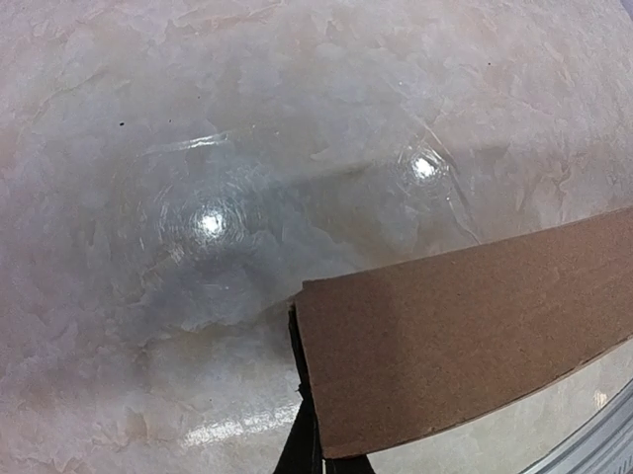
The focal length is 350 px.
The spot at column 252, row 430 is at a depth of 17.4 centimetres.
Relative to the camera, the spot at column 350, row 56 is deeper than the spot at column 72, row 217 by 3.8 centimetres.
A string stretched from the spot at column 252, row 430 to the spot at column 81, row 141 would measure 19.9 centimetres.
In the real scene, the spot at column 128, row 134 and the spot at column 499, row 221 are separated by 24.2 centimetres, point to point.
The camera sees the spot at column 128, row 134 at a depth of 18.0 centimetres.
From where the picture was taken, the spot at column 97, row 246 is about 17.1 centimetres away.
